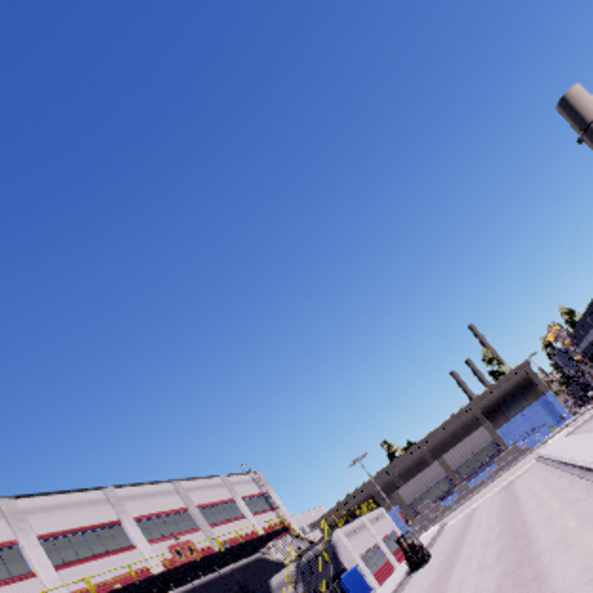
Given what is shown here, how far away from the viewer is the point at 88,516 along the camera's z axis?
34596 mm

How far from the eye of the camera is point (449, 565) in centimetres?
2586

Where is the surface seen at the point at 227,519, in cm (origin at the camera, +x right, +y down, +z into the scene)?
(-540, 1798, 4732)

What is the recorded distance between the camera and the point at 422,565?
33401 millimetres

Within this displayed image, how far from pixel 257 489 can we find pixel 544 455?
2674 cm

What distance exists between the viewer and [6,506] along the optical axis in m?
30.1

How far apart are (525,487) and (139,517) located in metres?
24.4

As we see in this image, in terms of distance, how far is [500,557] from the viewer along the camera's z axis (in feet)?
60.6

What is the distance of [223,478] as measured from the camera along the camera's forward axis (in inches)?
2046

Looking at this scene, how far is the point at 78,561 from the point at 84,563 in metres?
0.35

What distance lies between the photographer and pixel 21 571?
92.5ft

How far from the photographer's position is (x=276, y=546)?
167 ft

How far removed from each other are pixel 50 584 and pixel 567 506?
23594 mm

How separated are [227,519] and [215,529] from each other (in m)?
2.61

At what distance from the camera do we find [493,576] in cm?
1643

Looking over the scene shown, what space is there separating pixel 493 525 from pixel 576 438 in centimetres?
1440

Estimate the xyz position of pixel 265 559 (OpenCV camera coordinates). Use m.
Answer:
(-2.48, 21.54, 47.42)

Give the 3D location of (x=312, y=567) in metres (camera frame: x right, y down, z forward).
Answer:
(1.15, 18.89, 40.01)
